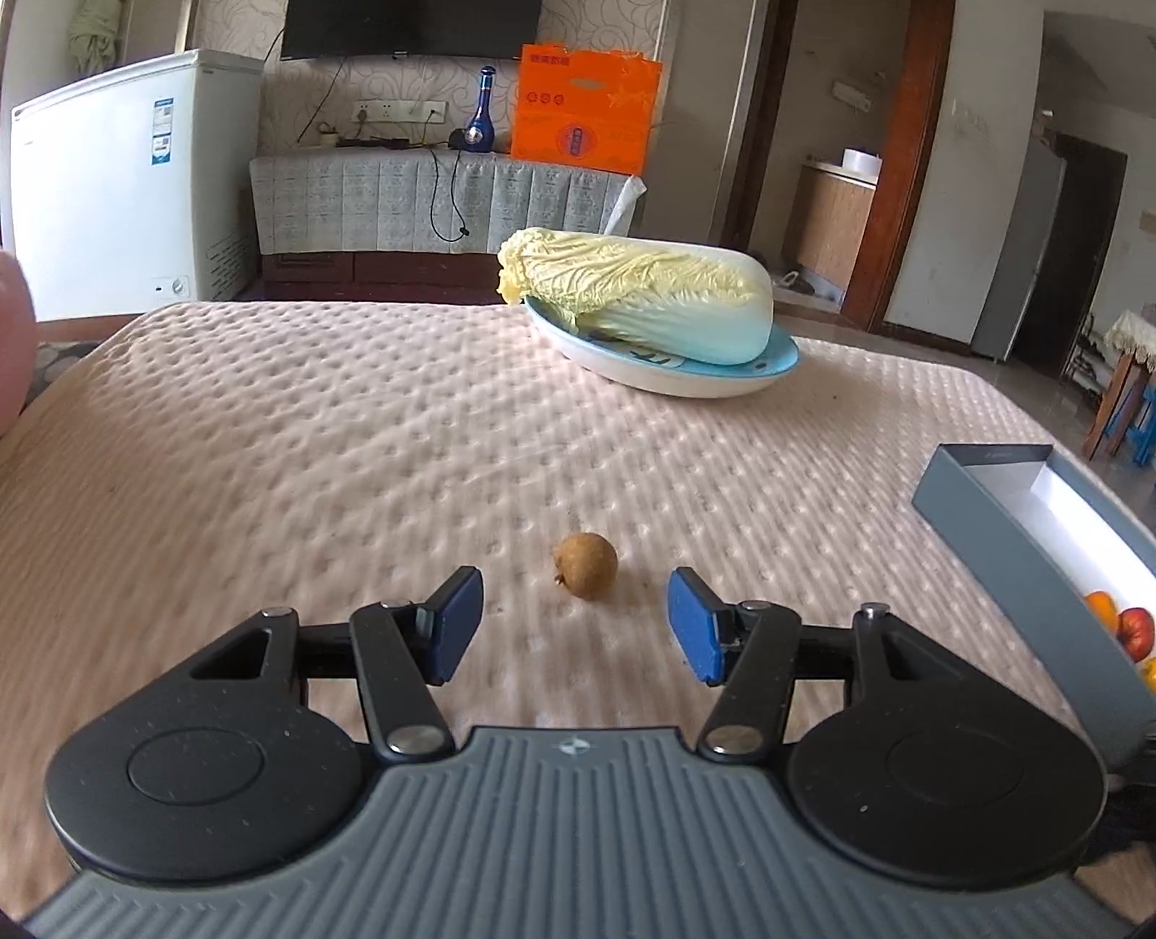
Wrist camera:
How wide should I open the fingers to get around the small round brown fruit near [584, 559]? Reply in plain English. Approximately 2.2 cm.
How far do you reckon the blue-rimmed plate near [648, 370] is from the box near [584, 109]? Reply in plain English. Straight line: 141.1 cm.
Pick the nearer of the small round brown fruit near [584, 559] and the box near [584, 109]. Reply in plain English. The small round brown fruit is nearer the lens.
